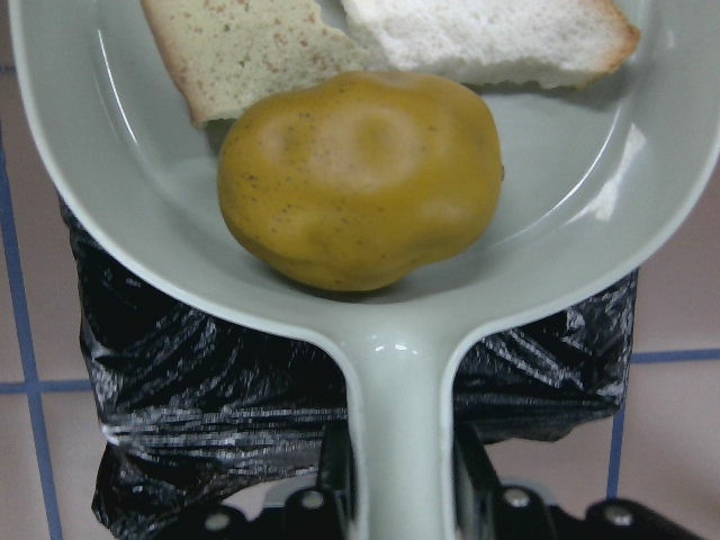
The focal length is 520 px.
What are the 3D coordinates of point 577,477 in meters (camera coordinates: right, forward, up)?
(0.188, 0.455, -0.181)

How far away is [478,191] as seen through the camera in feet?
0.503

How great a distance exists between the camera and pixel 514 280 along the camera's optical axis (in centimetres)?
16.7

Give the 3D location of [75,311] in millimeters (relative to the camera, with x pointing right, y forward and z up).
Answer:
(-216, 394, -31)

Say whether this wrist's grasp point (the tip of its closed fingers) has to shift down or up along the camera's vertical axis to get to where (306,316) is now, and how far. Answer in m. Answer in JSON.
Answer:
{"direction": "up", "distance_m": 0.044}

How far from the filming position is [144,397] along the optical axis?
29.8 centimetres

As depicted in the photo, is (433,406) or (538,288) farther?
(538,288)

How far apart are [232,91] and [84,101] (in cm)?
4.7

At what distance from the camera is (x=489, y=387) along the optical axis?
327 millimetres

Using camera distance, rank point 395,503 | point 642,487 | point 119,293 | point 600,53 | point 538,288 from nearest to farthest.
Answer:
point 395,503 → point 538,288 → point 600,53 → point 119,293 → point 642,487

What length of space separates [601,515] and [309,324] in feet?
0.277

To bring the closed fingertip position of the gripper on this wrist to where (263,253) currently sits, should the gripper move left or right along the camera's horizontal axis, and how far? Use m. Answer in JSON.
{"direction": "left", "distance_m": 0.041}

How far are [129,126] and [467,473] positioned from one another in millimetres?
159

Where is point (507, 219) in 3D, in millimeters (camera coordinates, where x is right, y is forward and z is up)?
(54, 193, 18)

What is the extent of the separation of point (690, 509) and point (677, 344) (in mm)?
161

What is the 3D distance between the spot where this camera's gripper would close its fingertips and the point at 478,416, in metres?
0.182

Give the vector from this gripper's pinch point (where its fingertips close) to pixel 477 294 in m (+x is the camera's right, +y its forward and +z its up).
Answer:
(0.024, 0.004, 0.050)

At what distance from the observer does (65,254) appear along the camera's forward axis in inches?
15.17

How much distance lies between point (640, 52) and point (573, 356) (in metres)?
0.194

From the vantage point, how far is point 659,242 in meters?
0.148

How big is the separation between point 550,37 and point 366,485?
0.517 ft

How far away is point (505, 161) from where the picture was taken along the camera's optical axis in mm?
194

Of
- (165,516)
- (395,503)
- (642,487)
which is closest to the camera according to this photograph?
(395,503)

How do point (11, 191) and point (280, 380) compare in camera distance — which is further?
point (11, 191)

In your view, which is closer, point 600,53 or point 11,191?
point 600,53

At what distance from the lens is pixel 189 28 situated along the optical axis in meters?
0.176

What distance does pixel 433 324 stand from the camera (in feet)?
0.484
